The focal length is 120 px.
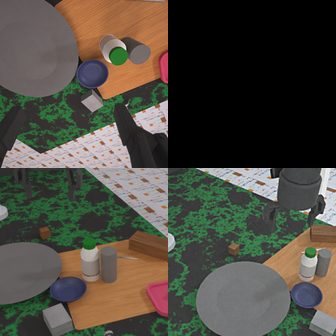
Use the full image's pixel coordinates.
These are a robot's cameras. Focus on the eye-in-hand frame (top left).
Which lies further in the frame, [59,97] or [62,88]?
[59,97]

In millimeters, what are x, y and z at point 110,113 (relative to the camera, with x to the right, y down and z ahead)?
(94, 102, 404)

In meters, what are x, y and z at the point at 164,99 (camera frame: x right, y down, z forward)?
(0.259, 0.050, 0.374)

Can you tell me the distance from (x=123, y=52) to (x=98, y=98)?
7.37 inches

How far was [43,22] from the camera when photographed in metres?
0.251

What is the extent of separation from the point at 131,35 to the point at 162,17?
69 millimetres

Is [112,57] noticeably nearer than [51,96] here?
Yes

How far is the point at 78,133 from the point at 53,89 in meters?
0.228

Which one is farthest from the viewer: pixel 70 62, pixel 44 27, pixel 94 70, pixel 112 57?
pixel 94 70

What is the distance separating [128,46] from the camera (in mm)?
230

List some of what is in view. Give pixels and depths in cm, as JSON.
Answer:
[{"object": "block", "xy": [91, 100], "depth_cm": 33.8}, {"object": "bowl", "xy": [92, 74], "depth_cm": 31.9}, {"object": "bottle", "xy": [113, 49], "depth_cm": 19.4}, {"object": "bolt", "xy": [126, 104], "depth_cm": 36.0}, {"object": "cylinder", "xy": [136, 50], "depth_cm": 21.1}, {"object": "plate", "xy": [35, 48], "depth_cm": 28.3}]

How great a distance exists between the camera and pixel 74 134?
1.524ft

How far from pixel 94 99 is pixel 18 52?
23.4 centimetres

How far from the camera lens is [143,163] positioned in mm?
63

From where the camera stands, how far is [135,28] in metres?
0.265

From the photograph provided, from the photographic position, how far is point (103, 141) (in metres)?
2.062

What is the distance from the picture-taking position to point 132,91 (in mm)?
357

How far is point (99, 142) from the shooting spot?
2070 millimetres
